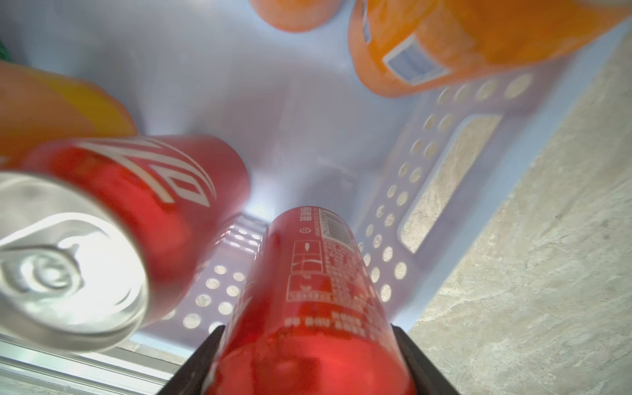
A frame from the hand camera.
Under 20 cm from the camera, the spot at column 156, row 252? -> Yes
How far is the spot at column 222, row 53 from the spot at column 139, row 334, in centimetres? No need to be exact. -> Around 16 cm
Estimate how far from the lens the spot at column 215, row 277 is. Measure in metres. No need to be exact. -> Around 0.16 m
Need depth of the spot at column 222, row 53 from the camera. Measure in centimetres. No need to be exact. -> Around 14 cm
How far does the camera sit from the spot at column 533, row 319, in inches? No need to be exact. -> Around 8 in
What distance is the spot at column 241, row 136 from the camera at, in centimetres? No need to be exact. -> Around 16 cm
